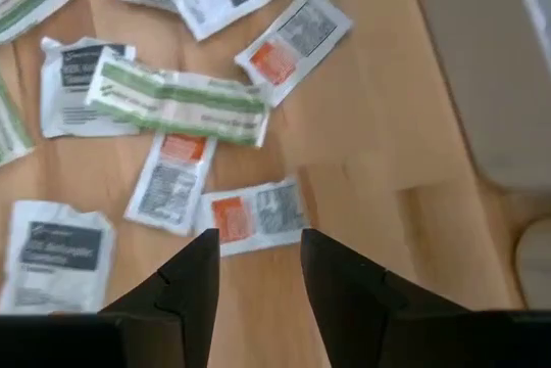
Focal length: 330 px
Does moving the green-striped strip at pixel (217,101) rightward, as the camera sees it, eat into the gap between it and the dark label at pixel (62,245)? no
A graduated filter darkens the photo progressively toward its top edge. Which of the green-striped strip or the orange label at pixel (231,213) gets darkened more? the green-striped strip
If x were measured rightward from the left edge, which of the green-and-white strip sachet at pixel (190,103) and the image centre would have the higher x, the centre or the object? the centre
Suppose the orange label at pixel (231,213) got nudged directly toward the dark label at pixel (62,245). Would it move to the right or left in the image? left
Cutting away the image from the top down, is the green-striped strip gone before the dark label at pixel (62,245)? yes
